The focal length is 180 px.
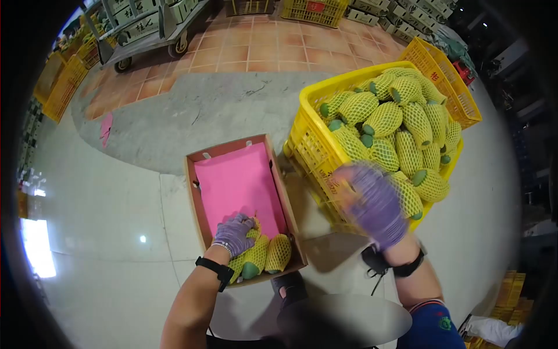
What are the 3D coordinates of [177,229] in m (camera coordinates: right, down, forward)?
(-0.407, 0.171, 0.532)

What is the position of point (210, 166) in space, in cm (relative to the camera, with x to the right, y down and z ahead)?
(-26.5, -5.1, 55.1)

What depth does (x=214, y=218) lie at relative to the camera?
54.5 cm

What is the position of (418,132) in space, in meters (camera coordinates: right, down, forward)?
(0.306, -0.118, 0.336)

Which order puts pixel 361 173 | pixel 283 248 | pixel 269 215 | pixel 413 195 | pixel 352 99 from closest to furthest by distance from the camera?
pixel 361 173
pixel 413 195
pixel 352 99
pixel 283 248
pixel 269 215

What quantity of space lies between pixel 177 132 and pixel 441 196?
89.2 centimetres

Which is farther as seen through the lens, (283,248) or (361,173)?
(283,248)

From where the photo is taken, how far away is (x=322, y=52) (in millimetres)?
797

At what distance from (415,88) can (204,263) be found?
65.0 centimetres

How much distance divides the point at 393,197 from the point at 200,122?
2.245ft

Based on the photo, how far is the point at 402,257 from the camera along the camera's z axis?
210 mm

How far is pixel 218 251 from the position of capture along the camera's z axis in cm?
35.2

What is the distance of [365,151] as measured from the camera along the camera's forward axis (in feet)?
1.200

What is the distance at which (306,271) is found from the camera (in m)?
0.585

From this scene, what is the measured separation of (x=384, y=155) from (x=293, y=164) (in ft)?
1.054

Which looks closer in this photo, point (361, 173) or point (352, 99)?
point (361, 173)

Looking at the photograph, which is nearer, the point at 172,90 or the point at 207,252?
the point at 207,252

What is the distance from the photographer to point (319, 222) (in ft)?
1.985

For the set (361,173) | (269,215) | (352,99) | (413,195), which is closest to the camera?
(361,173)

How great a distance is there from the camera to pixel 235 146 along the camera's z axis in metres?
0.555

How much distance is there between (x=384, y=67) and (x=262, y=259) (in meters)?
0.714

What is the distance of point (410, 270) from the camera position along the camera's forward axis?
205 millimetres

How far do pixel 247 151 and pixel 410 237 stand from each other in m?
0.509
